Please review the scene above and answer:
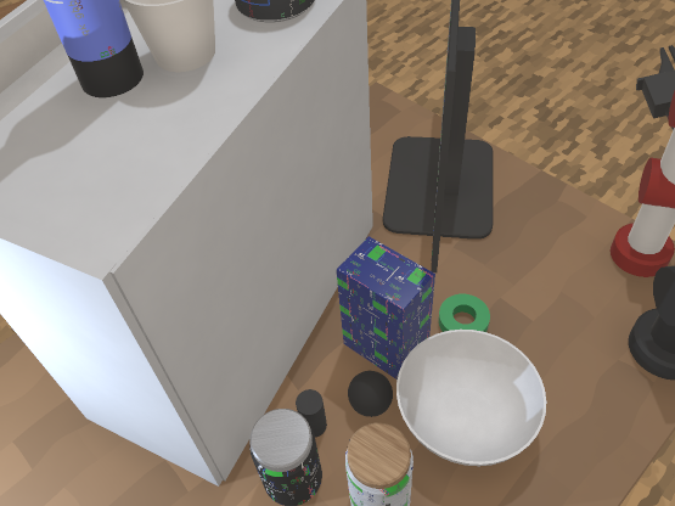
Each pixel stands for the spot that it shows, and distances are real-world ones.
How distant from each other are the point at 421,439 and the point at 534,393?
155 millimetres

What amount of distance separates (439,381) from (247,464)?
0.26m

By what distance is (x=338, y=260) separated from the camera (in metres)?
0.93

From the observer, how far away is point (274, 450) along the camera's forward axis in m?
0.69

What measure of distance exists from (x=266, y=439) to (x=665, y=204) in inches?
22.73

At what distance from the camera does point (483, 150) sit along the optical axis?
1.12m

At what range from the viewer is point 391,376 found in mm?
872

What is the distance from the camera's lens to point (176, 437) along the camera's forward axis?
2.319 ft

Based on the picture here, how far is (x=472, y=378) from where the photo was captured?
2.805 ft

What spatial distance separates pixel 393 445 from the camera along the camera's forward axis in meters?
0.67

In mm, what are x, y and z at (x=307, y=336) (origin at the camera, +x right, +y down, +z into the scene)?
(-42, 116, 910)

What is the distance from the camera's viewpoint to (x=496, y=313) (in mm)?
924

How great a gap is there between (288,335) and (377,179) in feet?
1.22

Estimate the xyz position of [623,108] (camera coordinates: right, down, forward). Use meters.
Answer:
(1.106, -0.558, 2.551)

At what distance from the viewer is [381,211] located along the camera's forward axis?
3.467ft

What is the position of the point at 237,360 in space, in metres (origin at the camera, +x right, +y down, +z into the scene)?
(-0.110, 0.118, 0.719)
